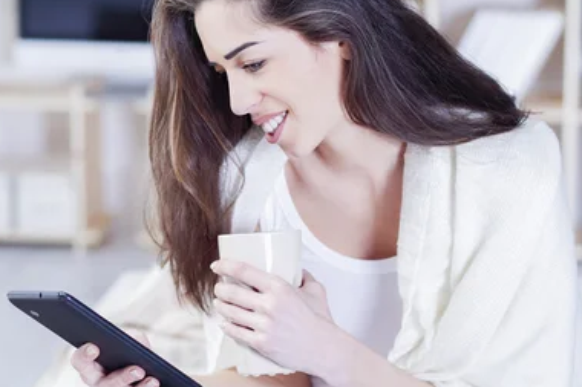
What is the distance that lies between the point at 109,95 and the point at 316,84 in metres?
2.64

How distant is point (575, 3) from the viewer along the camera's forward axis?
12.8 feet

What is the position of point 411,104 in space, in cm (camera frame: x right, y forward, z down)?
(14, 150, -10)

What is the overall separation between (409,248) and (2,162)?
308 centimetres

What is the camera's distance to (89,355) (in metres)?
1.42

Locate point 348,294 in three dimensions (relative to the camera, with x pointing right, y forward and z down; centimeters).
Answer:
(7, 163, 13)

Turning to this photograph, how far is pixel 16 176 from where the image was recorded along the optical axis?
4135 millimetres

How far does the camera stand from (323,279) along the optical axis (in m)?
1.63

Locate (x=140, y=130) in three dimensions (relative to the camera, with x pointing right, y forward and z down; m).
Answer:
(-0.52, 4.41, -0.22)

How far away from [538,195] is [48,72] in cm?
319

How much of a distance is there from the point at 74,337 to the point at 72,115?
278 centimetres

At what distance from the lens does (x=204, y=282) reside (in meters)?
1.66

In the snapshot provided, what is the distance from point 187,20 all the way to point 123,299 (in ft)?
3.96

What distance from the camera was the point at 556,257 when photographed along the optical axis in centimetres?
146

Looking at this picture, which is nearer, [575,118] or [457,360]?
[457,360]

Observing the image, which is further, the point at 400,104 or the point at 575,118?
the point at 575,118

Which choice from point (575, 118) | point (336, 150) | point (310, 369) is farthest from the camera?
point (575, 118)

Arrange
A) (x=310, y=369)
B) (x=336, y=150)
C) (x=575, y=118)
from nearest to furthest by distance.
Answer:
(x=310, y=369) < (x=336, y=150) < (x=575, y=118)

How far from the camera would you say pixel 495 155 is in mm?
1499

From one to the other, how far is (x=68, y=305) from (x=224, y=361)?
43cm

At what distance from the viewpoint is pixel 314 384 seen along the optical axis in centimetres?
170

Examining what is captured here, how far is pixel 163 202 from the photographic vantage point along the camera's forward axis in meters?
1.64

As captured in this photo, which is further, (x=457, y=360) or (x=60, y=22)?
(x=60, y=22)
